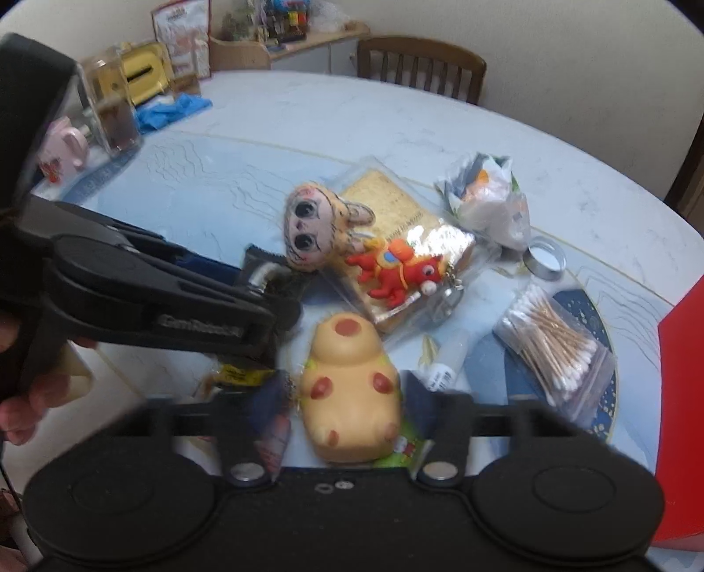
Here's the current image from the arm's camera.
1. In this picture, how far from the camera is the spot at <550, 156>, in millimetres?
369 millimetres.
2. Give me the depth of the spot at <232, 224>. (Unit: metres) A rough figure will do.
0.27 metres.
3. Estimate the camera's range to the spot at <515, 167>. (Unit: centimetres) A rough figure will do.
34 centimetres.
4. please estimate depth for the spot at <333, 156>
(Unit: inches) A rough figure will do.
13 inches.
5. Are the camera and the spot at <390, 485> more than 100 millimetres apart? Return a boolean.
False
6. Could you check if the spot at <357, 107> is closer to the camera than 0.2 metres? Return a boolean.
False
